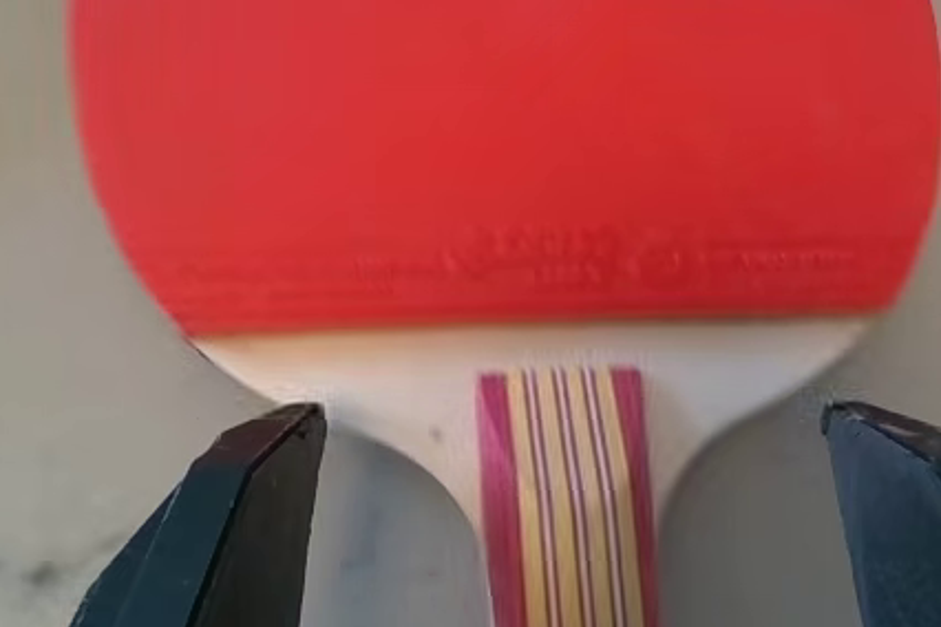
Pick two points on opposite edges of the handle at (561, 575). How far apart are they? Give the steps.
Actual size ≈ 2.2 cm
Opposite edges: (490, 581), (655, 569)
Size in pixels = √((655 − 490)² + (581 − 569)²) = 165 px
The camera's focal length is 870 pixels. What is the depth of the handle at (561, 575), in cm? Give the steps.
Distance from the camera = focal length × actual size / size in pixels = 870 × 2.2 / 165 = 11.6 cm
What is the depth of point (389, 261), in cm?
12.5
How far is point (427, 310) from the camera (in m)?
0.125
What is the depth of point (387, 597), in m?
0.139
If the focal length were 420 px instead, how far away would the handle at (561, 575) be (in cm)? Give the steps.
Distance from the camera = focal length × actual size / size in pixels = 420 × 2.2 / 165 = 5.6 cm
